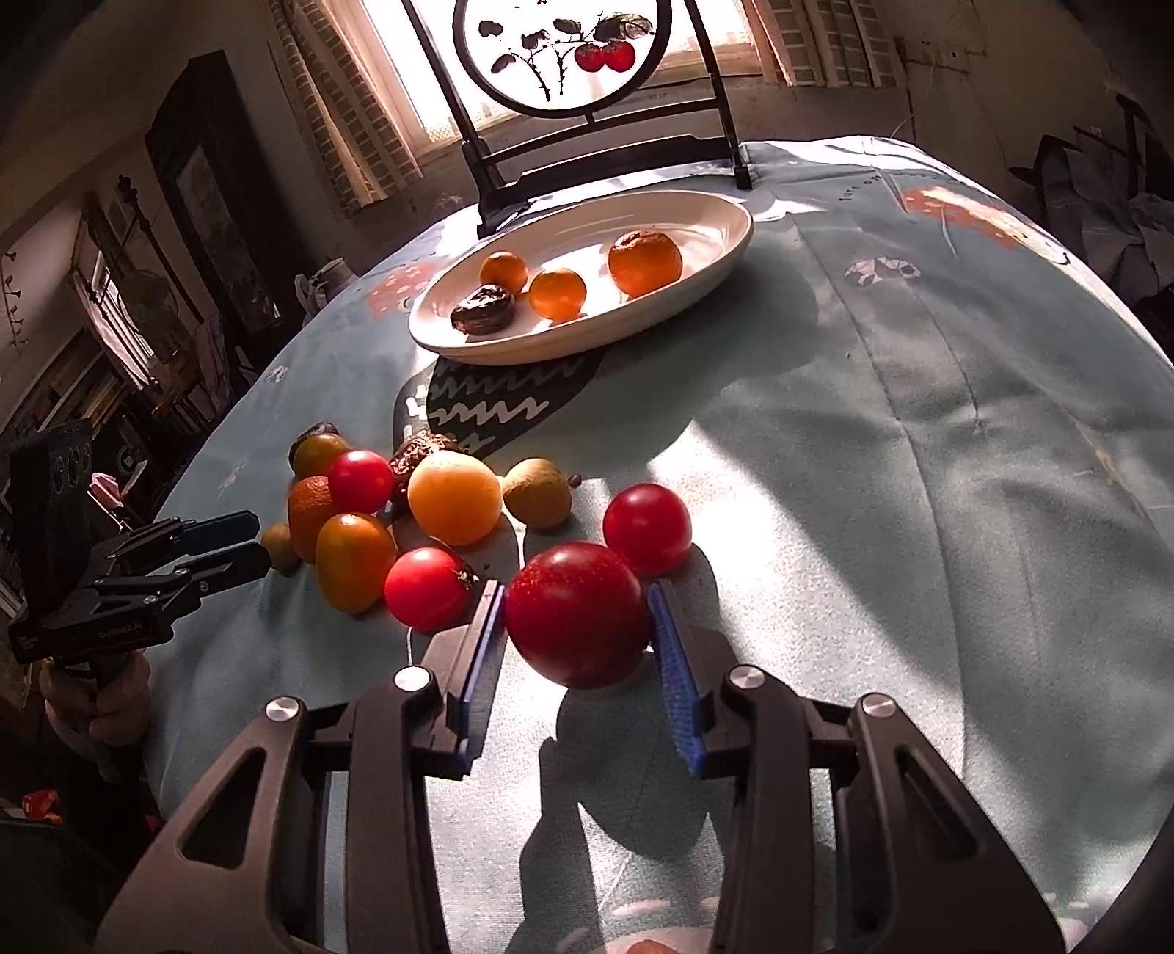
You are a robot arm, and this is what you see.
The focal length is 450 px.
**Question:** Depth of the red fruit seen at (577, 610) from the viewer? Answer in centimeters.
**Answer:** 10.1

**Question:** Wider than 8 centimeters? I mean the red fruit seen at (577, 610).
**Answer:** No.

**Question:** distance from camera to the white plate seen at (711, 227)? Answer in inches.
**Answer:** 11.9

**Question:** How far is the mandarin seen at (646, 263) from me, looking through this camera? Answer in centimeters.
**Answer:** 23.9

